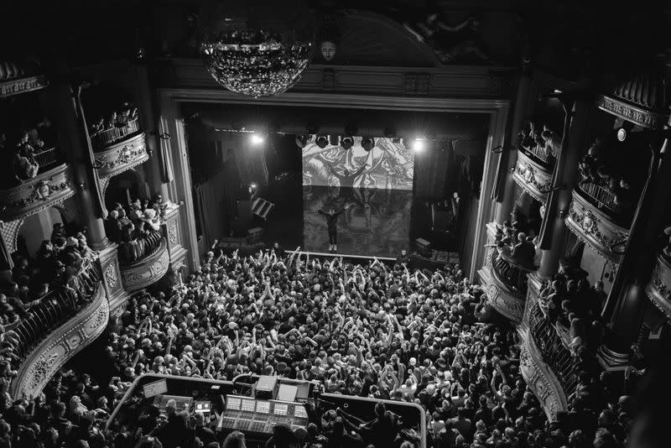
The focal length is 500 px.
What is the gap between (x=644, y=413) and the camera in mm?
1167

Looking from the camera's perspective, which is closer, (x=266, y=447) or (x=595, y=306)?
(x=266, y=447)

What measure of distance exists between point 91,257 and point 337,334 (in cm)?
533

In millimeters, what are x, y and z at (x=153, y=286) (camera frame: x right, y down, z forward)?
(-4832, 1663, 13227)

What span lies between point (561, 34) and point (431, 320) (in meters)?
6.12

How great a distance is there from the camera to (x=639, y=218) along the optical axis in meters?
6.65

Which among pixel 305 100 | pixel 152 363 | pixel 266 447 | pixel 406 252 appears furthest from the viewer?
pixel 406 252

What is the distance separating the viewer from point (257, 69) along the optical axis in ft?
16.4

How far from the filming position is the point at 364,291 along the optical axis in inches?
485

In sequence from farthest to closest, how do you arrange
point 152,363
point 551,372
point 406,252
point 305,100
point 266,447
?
point 406,252 > point 305,100 > point 152,363 > point 551,372 > point 266,447

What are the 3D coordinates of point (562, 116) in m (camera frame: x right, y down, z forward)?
(4.86, -2.31, 10.64)

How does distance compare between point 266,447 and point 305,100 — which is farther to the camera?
point 305,100

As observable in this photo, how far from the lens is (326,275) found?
1270 cm

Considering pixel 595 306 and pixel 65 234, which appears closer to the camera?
pixel 595 306

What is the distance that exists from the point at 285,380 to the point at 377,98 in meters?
6.74

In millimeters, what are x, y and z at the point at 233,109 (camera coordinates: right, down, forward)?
(-2553, -2868, 12453)

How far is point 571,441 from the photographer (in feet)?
20.4

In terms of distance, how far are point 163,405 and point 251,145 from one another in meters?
10.5

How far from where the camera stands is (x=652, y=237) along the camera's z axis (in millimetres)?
6680

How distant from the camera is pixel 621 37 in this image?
7430mm

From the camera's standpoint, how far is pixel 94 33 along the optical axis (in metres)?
10.6

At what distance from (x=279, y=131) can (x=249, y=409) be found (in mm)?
7005

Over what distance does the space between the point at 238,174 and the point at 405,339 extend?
9.33 metres
